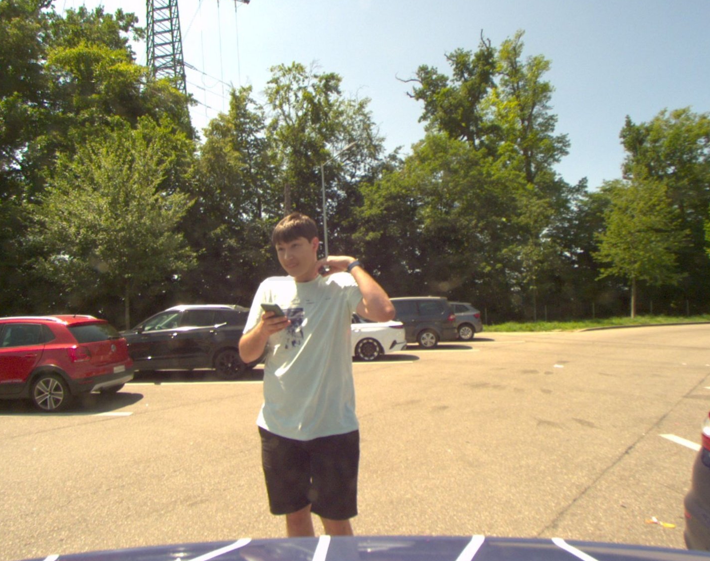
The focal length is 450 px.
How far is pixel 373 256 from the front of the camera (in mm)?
27196

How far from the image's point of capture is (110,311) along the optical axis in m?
21.1

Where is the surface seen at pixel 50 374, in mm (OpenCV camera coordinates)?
(-4542, 1396, 6403)

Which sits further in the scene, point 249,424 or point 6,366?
point 6,366

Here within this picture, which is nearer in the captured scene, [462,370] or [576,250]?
[462,370]

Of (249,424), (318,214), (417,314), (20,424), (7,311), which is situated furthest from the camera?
(318,214)

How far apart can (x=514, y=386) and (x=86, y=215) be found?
1457 cm

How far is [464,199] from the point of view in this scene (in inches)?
1123

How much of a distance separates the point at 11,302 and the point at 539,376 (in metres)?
21.8

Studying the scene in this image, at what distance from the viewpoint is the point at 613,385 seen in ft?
28.6

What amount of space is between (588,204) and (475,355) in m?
28.7

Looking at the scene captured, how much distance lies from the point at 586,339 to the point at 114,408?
1703 cm

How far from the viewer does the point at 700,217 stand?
1637 inches

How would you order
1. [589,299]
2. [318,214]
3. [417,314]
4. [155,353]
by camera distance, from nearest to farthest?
[155,353] < [417,314] < [318,214] < [589,299]

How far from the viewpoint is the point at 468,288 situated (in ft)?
103

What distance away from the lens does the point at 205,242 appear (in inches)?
888

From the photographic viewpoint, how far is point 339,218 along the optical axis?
96.1 ft

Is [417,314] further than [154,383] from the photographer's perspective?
Yes

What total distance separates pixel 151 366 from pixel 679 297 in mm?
41506

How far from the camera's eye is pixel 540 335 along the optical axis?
2015 centimetres

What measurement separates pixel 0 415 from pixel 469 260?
24.3 metres

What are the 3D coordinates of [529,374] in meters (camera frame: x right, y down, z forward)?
(3.78, 2.07, 10.07)

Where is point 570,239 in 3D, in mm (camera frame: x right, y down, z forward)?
(16236, -3040, 35871)
